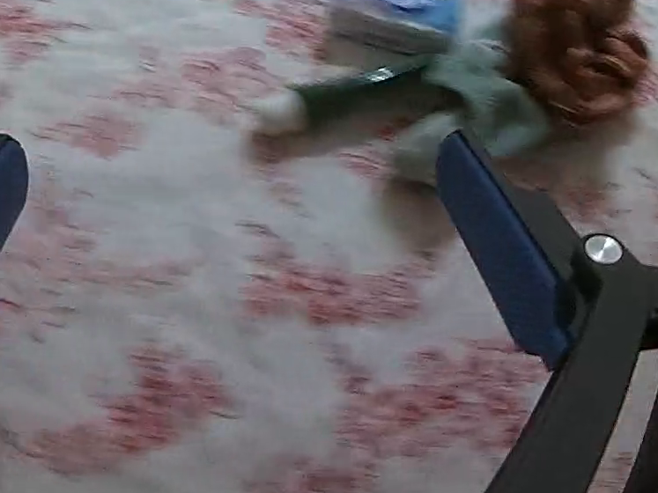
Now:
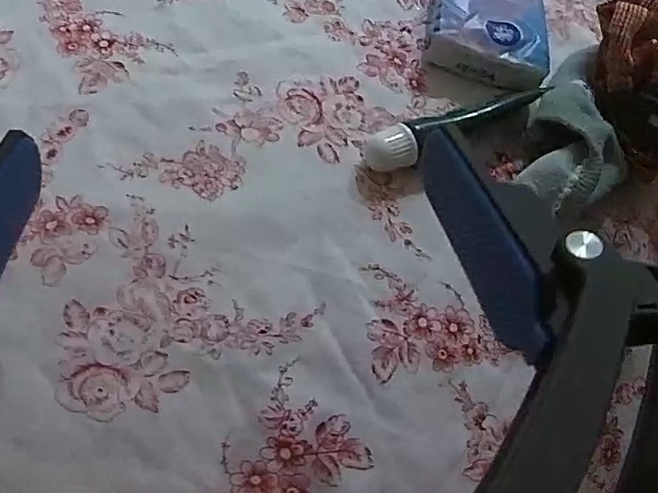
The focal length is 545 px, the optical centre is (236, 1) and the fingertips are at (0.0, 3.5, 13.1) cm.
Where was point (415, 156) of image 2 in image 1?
[303, 122]
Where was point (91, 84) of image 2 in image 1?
[16, 62]
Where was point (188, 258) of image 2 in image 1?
[84, 210]
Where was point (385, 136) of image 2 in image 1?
[269, 102]
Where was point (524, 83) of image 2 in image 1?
[433, 48]
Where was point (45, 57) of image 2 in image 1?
out of view
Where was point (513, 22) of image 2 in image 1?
out of view
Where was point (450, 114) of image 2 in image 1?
[350, 81]
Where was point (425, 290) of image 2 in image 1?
[305, 249]
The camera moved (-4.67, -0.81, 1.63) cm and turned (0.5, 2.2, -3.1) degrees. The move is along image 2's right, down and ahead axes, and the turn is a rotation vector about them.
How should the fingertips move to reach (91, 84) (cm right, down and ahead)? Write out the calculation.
Same point in image 1: (16, 62)
Lens distortion: too large to triangulate
Estimated depth ≈ 18.8 cm
Right of the camera ≈ -5.2 cm
Down from the camera ≈ 3.0 cm
Offset = (right, down, depth) - fingertips = (-5.2, 3.0, 18.8) - (0.0, 3.5, 13.1) = (-5.2, -0.5, 5.7) cm
Would the fingertips close on that exact spot? no
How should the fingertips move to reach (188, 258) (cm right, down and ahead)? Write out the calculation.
Same point in image 1: (84, 210)
Lens distortion: too large to triangulate
Estimated depth ≈ 14.6 cm
Right of the camera ≈ -1.4 cm
Down from the camera ≈ 7.5 cm
Offset = (right, down, depth) - fingertips = (-1.4, 7.5, 14.6) - (0.0, 3.5, 13.1) = (-1.4, 4.0, 1.5) cm
Would the fingertips close on that exact spot? no
